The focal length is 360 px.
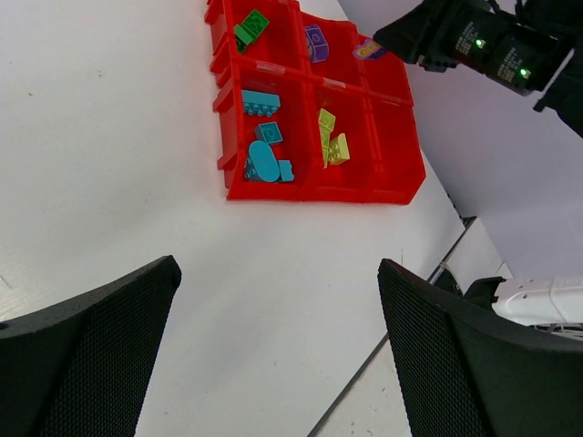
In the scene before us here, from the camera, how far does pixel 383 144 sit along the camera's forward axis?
0.69m

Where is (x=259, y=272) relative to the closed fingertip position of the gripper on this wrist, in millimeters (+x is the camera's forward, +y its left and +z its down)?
(353, 38, 55)

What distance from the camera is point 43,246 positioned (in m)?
0.37

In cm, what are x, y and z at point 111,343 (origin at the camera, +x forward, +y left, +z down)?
(9.6, 4.8, 3.3)

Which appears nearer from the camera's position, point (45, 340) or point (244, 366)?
point (45, 340)

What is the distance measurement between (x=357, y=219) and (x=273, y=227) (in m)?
0.17

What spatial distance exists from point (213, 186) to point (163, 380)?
250mm

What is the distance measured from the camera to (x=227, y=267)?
0.48 metres

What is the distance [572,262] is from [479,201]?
219 mm

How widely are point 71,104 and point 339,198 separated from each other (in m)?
0.39

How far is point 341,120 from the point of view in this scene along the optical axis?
61.7cm

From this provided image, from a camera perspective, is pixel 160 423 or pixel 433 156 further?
pixel 433 156

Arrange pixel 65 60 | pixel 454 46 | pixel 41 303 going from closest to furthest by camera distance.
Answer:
pixel 41 303 → pixel 454 46 → pixel 65 60

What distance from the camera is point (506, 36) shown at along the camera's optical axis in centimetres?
35.0

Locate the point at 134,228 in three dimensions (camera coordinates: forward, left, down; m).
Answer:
(0.426, 0.187, 0.010)

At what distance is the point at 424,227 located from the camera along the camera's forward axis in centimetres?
72.4

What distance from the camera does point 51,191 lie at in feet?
1.27

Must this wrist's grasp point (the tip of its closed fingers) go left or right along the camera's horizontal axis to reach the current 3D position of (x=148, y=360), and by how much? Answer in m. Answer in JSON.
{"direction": "left", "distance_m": 0.043}

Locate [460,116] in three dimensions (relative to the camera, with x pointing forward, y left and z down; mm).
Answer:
(723, -348, -214)

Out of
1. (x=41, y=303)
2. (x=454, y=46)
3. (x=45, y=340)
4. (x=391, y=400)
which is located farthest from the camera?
(x=391, y=400)

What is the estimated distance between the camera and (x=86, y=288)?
387 millimetres

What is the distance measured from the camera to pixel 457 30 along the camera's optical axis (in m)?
0.38

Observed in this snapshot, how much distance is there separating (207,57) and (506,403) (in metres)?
0.57

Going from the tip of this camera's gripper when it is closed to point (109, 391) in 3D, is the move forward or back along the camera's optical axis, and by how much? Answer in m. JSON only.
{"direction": "back", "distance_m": 0.054}

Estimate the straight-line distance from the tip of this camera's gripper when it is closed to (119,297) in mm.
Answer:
65

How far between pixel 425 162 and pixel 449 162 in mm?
58

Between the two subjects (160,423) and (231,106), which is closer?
(160,423)
